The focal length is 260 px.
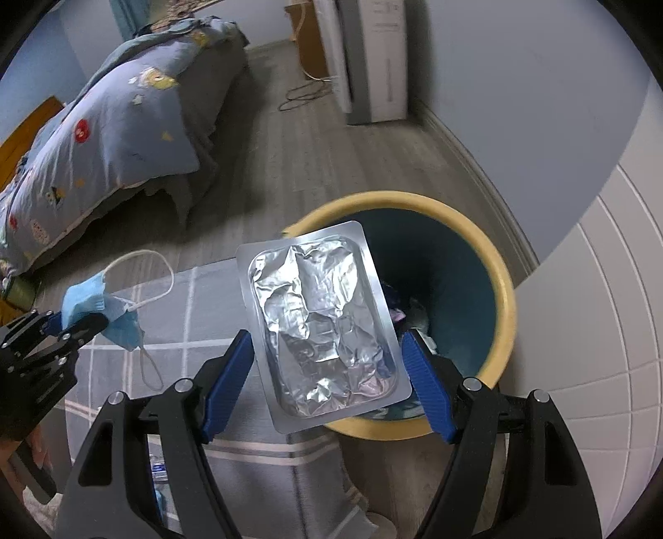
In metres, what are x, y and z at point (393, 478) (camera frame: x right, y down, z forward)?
(0.119, 0.374, 0.337)

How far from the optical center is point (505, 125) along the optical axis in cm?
38.3

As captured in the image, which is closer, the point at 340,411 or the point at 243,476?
the point at 340,411

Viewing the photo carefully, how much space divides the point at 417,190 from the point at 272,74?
1.46m

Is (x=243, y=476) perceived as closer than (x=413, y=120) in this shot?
Yes

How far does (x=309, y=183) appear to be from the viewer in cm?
69.9

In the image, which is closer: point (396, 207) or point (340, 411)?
point (340, 411)

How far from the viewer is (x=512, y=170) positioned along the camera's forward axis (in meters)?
0.42

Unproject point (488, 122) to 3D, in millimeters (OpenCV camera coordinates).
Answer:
(379, -352, 437)

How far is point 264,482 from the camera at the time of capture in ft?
0.61

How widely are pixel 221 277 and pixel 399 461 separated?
1.409ft

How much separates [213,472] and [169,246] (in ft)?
2.23

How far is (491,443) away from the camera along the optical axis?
0.143ft

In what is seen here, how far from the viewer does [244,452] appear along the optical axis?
20.4 cm

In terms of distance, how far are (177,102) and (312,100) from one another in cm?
72.8

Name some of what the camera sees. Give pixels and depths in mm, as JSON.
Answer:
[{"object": "flat foil blister pack", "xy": [321, 319], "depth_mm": 116}, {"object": "yellow-rimmed bin", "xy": [504, 290], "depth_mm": 210}]

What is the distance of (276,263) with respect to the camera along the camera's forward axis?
0.12 m

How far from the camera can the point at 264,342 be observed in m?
0.12
